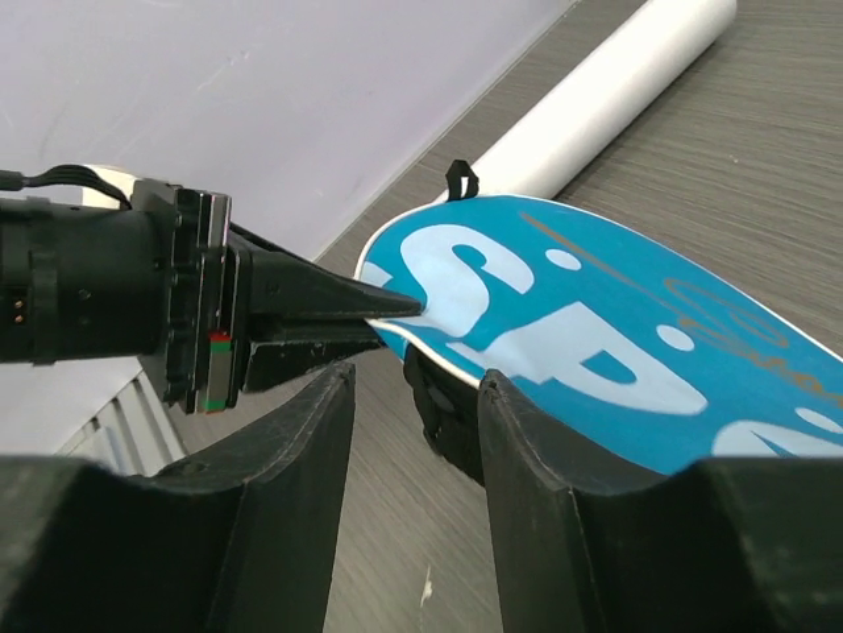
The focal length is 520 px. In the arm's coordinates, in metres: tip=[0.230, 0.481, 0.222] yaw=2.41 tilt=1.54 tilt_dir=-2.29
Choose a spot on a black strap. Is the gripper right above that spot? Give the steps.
Black strap: pixel (461, 170)
Spot straight below the gripper: (459, 427)
Gap right in the image ≈ -0.007 m
Gap up in the image ≈ 0.194 m
Image right, in the arm's axes = (cos(yaw), sin(yaw)) = (cos(2.41), sin(2.41)) = (-0.744, 0.668)
Image up, in the arm's axes = (-sin(yaw), cos(yaw)) = (-0.668, -0.744)
Move = gap right · image right + gap up · image up = -0.007 · (-0.744, 0.668) + 0.194 · (-0.668, -0.744) = (-0.124, -0.149) m
Goal = tip + move = (0.230, 0.481) + (-0.124, -0.149) = (0.106, 0.332) m
Distance to move = √((-0.124)² + (-0.149)²) = 0.194 m
Lined up (within 0.02 m)? 0.194 ≥ 0.02, so no
